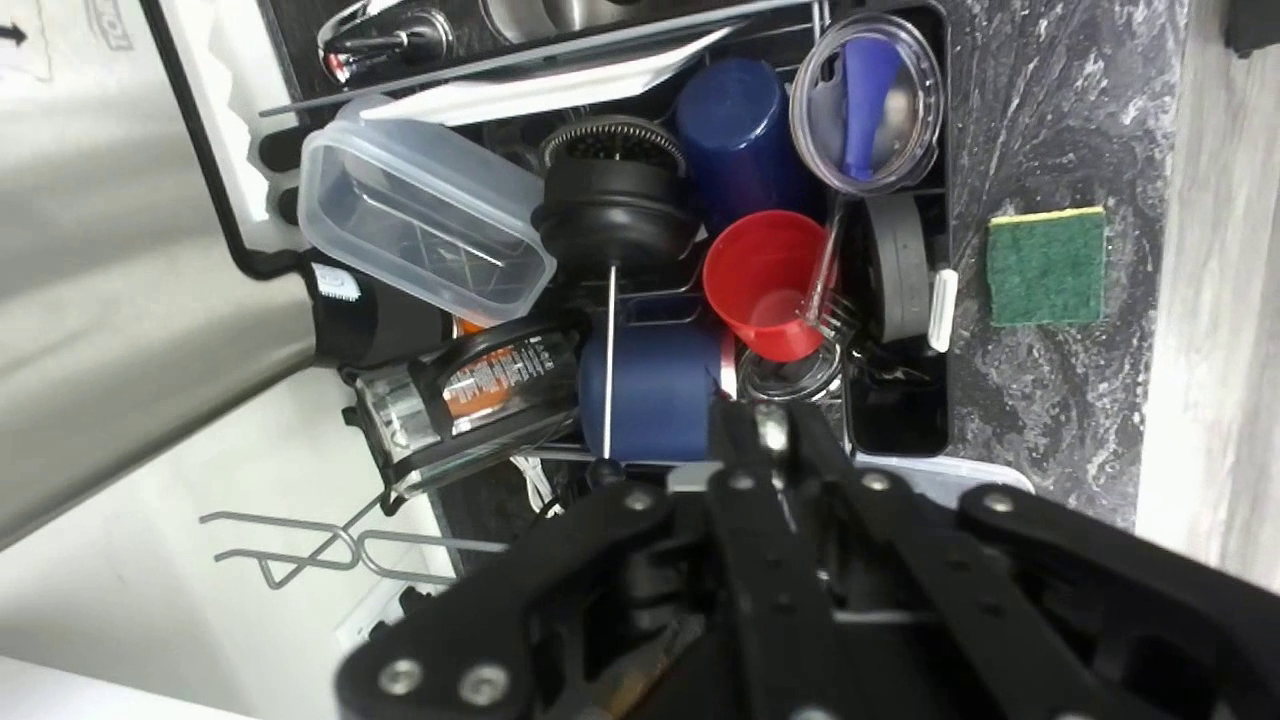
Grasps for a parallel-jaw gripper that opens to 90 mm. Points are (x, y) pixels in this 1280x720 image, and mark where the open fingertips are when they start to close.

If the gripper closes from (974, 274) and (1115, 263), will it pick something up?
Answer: Yes

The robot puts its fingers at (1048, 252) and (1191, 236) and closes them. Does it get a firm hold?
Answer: No

